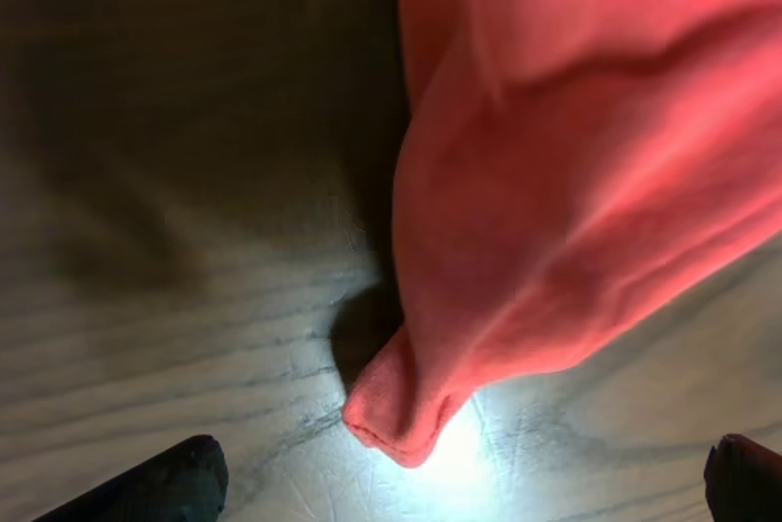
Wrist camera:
1. To center the cloth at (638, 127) on the gripper's axis, what sideways and vertical motion is required? (Unit: centimetres) Leave out the unit. Positive means right and up.
4.6, 5.0
2. How much more forward travel do the fingers need to be level with the cloth? (Unit: centimetres) Leave out the unit.
6.8
